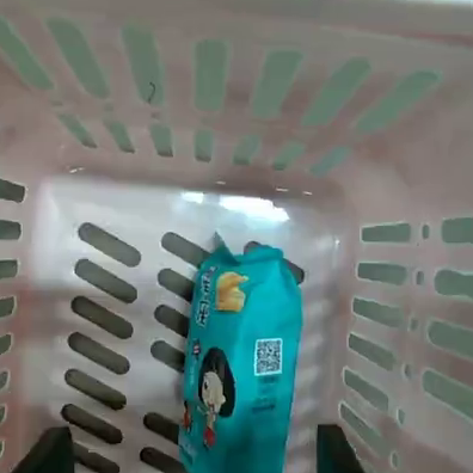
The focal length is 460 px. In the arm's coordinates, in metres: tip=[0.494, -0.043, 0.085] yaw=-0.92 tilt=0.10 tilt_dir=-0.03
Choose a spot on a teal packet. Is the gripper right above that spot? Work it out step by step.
Teal packet: pixel (240, 376)
Going straight down, the gripper lands at: (198, 392)
Gap right in the image ≈ 0.017 m
Gap up in the image ≈ 0.011 m
Image right, in the arm's axes = (cos(yaw), sin(yaw)) = (cos(-0.92), sin(-0.92)) = (0.606, -0.796)
Image up, in the arm's axes = (-sin(yaw), cos(yaw)) = (0.796, 0.606)
Move = gap right · image right + gap up · image up = 0.017 · (0.606, -0.796) + 0.011 · (0.796, 0.606) = (0.019, -0.007) m
New position = tip + move = (0.494, -0.043) + (0.019, -0.007) = (0.513, -0.050) m
Distance to move = √(0.019² + (-0.007)²) = 0.02025 m
Lined up (within 0.02 m)? 0.02025 ≥ 0.02, so no
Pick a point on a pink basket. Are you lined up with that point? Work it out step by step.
Pink basket: pixel (462, 137)
Going straight down, the gripper lands at: (198, 392)
Gap right in the image ≈ 0.073 m
Gap up in the image ≈ 0.090 m
Image right, in the arm's axes = (cos(yaw), sin(yaw)) = (cos(-0.92), sin(-0.92)) = (0.606, -0.796)
Image up, in the arm's axes = (-sin(yaw), cos(yaw)) = (0.796, 0.606)
Move = gap right · image right + gap up · image up = 0.073 · (0.606, -0.796) + 0.090 · (0.796, 0.606) = (0.116, -0.004) m
New position = tip + move = (0.494, -0.043) + (0.116, -0.004) = (0.610, -0.047) m
Distance to move = √(0.116² + (-0.004)²) = 0.116 m
Lined up (within 0.02 m)? 0.116 ≥ 0.02, so no
